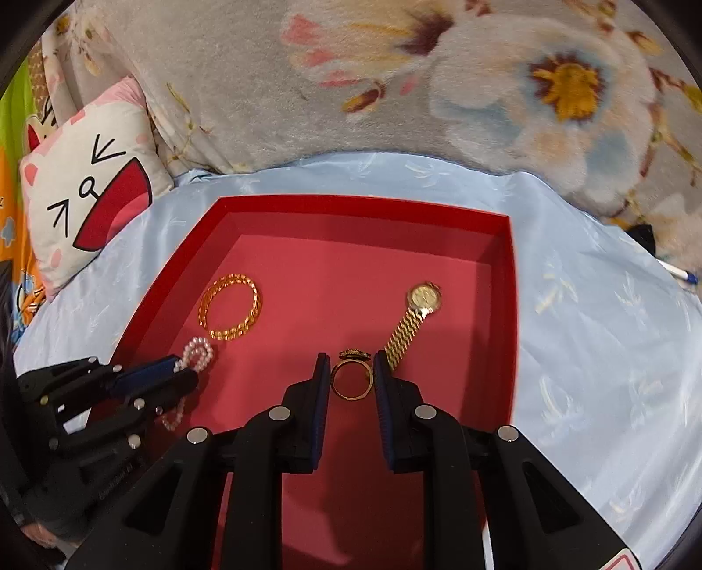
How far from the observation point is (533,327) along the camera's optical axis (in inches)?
6.02

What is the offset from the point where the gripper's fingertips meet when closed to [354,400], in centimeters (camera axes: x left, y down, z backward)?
(0.0, 2.6, -2.3)

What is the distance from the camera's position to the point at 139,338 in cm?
16.0

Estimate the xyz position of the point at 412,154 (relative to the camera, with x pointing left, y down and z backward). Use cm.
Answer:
(-6.6, -15.4, -26.4)

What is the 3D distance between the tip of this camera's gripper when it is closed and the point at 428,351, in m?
0.056

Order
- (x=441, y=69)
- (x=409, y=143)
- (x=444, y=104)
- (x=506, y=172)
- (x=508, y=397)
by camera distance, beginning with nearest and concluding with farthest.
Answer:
(x=508, y=397) < (x=441, y=69) < (x=444, y=104) < (x=506, y=172) < (x=409, y=143)

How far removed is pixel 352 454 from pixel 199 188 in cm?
40.1

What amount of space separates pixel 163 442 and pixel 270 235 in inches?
8.02

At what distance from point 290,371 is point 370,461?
0.076m

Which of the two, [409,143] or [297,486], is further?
[409,143]

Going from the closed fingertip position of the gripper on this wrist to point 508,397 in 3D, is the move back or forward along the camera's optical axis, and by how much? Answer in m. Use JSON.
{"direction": "back", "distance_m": 0.032}

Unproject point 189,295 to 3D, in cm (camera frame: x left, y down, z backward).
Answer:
(14.2, 0.0, -20.7)

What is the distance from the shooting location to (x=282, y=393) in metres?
0.161

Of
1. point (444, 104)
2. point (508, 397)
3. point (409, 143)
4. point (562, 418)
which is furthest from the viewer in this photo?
point (409, 143)

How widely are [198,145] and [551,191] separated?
1.642ft

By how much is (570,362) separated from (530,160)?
0.189 metres

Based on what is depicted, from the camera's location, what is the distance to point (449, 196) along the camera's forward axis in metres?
0.230

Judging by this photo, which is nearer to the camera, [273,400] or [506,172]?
[273,400]

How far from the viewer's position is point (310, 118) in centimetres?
26.6

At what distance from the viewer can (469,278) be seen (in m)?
0.183

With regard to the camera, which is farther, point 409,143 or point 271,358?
point 409,143

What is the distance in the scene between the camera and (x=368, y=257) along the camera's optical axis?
8.24 inches

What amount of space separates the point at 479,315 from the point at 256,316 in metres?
0.159

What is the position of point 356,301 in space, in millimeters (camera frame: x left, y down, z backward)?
(-2, 5, -190)

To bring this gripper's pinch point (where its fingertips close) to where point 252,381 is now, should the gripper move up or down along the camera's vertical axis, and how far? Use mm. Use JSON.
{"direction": "down", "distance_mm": 21}

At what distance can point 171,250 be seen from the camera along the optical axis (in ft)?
0.886

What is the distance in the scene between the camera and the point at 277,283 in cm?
21.0
